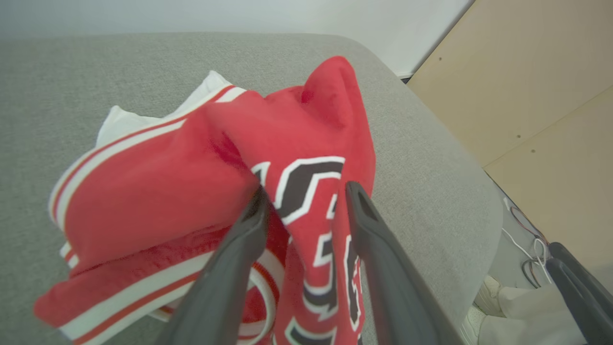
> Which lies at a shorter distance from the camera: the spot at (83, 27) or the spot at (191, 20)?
The spot at (83, 27).
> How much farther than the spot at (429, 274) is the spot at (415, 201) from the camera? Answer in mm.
53mm.
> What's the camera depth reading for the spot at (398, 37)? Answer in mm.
835mm.
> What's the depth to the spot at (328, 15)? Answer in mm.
594mm.
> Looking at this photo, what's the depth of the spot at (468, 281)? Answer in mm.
269mm.
